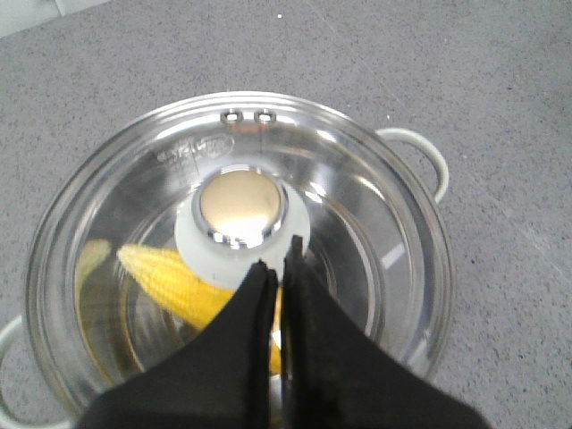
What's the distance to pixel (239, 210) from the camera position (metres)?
0.202 meters from the camera.

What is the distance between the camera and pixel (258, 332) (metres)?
Around 0.088 meters.

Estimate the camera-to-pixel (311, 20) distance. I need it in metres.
I'd estimate 0.556 meters.

